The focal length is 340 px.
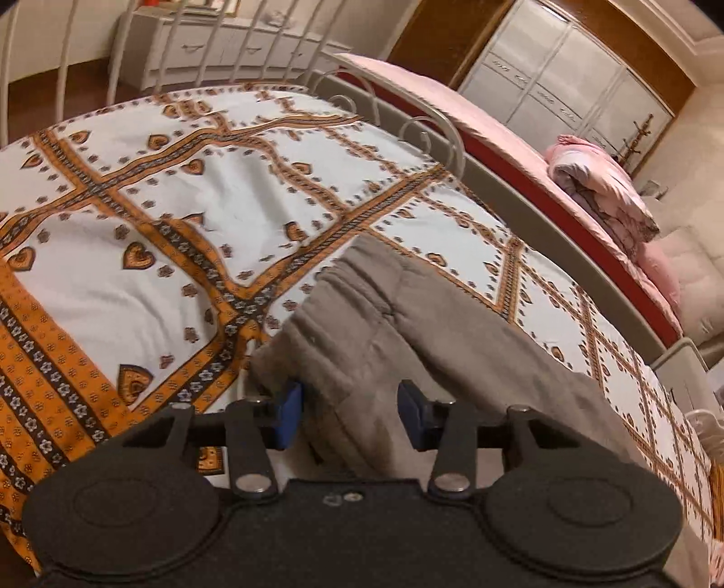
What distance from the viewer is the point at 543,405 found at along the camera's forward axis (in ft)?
0.877

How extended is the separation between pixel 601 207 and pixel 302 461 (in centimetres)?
144.5

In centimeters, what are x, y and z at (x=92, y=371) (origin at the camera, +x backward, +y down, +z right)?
(-14.6, 3.6, -14.8)

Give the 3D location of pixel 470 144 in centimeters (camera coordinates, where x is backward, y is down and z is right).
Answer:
(-102.6, -57.1, 40.6)

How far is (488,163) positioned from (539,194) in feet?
0.680

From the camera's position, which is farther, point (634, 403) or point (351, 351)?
point (634, 403)

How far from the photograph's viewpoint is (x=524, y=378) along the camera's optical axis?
0.887ft

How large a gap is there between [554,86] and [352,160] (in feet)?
11.783

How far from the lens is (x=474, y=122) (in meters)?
1.141

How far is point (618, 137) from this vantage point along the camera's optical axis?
2.379m

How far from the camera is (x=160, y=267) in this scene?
0.688 feet

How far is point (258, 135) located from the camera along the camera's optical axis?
0.371 m

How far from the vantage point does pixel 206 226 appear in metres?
0.236

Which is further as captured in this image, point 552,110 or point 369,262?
point 552,110

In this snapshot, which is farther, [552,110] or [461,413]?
[552,110]

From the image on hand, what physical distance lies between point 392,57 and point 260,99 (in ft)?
13.161

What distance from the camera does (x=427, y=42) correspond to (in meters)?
2.952

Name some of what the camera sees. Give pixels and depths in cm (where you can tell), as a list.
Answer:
- white wardrobe [570, 86]: 238.6 cm
- bed [150, 235]: 20.9 cm
- pink cover [520, 149]
- grey pants [407, 334]: 21.1 cm
- rolled pink quilt [602, 190]: 100.8 cm
